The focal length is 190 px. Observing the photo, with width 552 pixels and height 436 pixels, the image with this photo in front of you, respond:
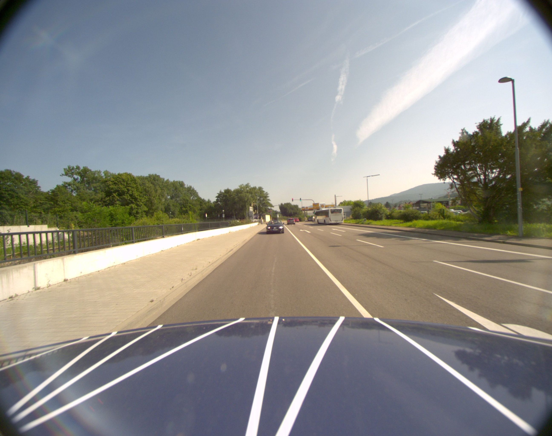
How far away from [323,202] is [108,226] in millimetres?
47291

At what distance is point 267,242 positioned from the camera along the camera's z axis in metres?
13.5

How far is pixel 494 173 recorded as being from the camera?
45.9 feet

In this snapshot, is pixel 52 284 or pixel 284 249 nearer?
pixel 52 284

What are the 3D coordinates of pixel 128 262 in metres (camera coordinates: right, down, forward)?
(-5.67, 1.60, 7.42)

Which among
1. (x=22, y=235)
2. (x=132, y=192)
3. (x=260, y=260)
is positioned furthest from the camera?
(x=132, y=192)

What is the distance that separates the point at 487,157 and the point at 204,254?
1837cm

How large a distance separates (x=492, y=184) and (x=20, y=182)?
2850 inches

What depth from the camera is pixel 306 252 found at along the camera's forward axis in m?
9.20

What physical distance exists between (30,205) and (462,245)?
66626 mm

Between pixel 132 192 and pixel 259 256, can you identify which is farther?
pixel 132 192

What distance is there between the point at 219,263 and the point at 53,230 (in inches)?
746

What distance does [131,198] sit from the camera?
5946 centimetres

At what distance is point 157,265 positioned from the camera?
711 cm

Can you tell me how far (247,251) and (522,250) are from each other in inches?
471

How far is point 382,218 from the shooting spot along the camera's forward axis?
31.0 m

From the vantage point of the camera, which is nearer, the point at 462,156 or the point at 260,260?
the point at 260,260

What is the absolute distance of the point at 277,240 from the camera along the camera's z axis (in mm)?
14416

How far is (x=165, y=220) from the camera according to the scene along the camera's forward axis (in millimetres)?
32330

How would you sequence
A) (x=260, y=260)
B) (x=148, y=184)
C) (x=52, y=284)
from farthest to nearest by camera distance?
(x=148, y=184), (x=260, y=260), (x=52, y=284)

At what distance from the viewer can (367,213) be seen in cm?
3523

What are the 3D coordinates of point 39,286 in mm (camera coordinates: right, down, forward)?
(-5470, 1516, 4456)

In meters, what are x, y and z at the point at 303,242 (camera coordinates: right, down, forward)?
(1.74, 1.46, 12.65)
